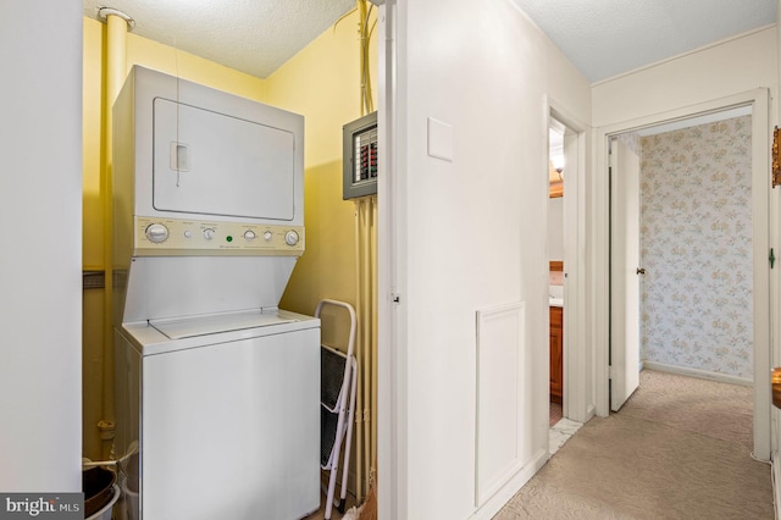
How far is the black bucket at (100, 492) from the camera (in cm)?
153.0
